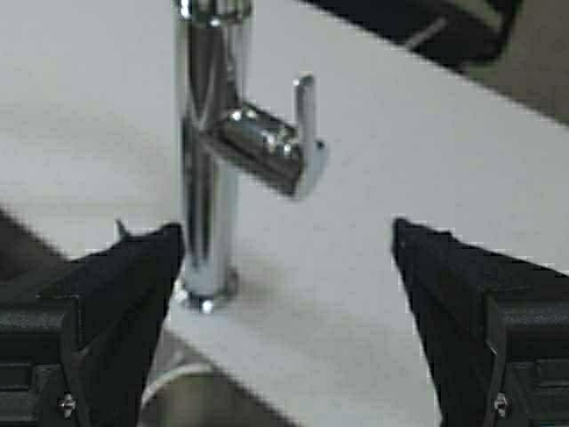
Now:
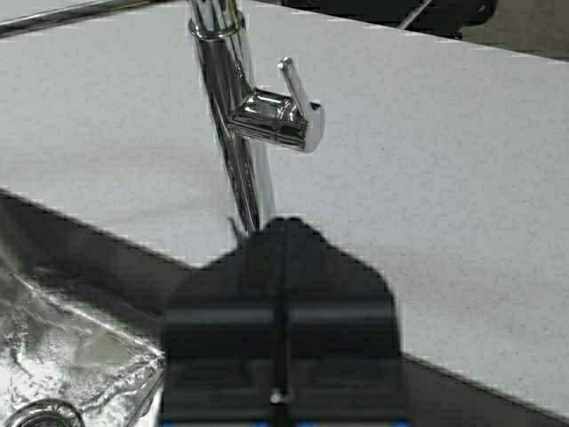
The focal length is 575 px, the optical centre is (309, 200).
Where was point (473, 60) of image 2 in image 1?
[490, 111]
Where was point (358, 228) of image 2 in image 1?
[326, 285]
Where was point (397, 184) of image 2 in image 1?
[381, 240]
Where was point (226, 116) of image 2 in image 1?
[200, 126]
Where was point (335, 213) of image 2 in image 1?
[302, 260]
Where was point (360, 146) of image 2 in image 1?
[347, 182]
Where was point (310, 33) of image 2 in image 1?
[315, 33]
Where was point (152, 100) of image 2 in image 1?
[113, 67]
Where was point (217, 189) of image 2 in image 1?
[166, 195]
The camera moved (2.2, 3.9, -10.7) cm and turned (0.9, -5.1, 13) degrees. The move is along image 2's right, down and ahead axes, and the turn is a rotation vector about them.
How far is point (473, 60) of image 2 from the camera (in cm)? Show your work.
Match in image 1: (490, 111)
Lens distortion: small
With the camera's turn undone = (490, 111) rotated by (-0.9, 5.1, -13) degrees = (522, 72)
Parallax in x = 522 - 473 = 49 px
Pixels from centre = 522 - 309 = 213 px
Depth = (focal length × move right - pixels from centre × move ahead) / parallax = (575 × 2.2 - 213 × (-10.7)) / 49 = (1265 - (-2279.1)) / 49 = 3544.1 / 49 = 72.3 cm
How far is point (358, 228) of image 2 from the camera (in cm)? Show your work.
Match in image 1: (326, 285)
Lens distortion: small
With the camera's turn undone = (326, 285) rotated by (-0.9, 5.1, -13) degrees = (397, 283)
Parallax in y = 283 - 228 = 55 px
Pixels from centre = 283 - 200 = 83 px
Depth = (focal length × move down - pixels from centre × move ahead) / parallax = (575 × 3.9 - 83 × (-10.7)) / 55 = (2242.5 - (-888.1)) / 55 = 3130.6 / 55 = 56.9 cm
